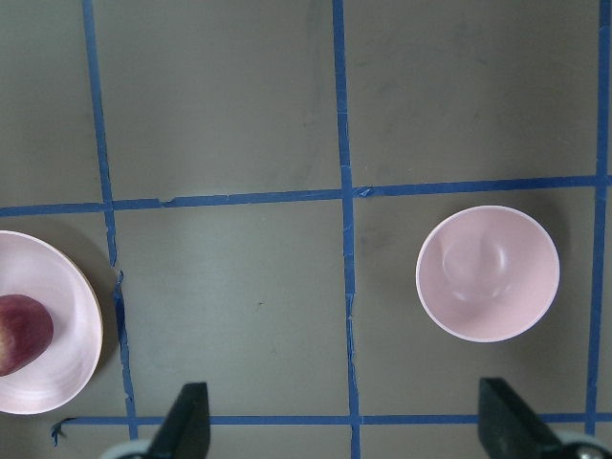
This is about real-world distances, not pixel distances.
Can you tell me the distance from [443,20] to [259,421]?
0.434 meters

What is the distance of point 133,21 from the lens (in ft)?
1.375

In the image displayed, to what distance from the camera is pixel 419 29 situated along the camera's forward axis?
0.399 metres

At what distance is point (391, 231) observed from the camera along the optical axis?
0.430 metres

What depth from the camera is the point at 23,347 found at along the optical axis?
41.6cm

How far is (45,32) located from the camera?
428 millimetres

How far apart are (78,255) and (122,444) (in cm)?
21.5

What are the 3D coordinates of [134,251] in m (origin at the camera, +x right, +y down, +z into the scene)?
(-0.177, 0.021, 0.454)

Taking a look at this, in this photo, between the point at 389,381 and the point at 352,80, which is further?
the point at 389,381

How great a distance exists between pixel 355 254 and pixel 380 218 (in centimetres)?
4.3

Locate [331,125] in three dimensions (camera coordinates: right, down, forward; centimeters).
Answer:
(2.3, -9.9, 41.9)

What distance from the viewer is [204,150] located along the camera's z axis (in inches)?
17.02

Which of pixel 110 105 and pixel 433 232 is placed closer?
pixel 433 232

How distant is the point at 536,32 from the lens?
391 millimetres

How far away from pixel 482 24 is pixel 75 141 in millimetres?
402

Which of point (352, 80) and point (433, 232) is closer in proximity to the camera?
point (433, 232)

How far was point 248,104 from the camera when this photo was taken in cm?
42.2

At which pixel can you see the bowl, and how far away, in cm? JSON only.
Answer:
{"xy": [487, 273], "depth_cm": 42.2}
